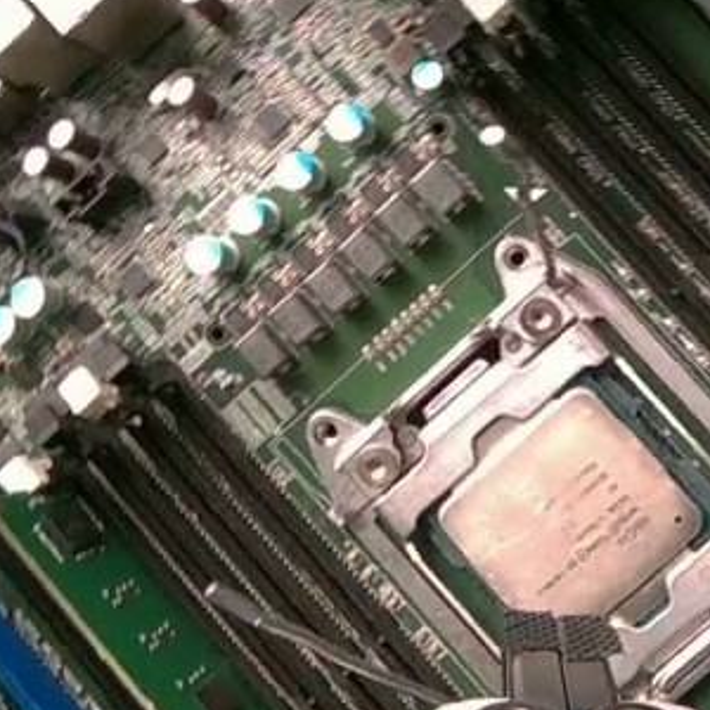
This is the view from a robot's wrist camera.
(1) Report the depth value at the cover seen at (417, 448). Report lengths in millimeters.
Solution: 198mm
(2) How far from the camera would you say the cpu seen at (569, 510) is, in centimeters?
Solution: 19.0cm
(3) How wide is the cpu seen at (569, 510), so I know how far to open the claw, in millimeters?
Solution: 43mm
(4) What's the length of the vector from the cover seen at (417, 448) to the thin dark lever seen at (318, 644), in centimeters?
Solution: 4.6cm
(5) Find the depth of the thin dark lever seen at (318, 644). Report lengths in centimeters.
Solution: 19.6cm
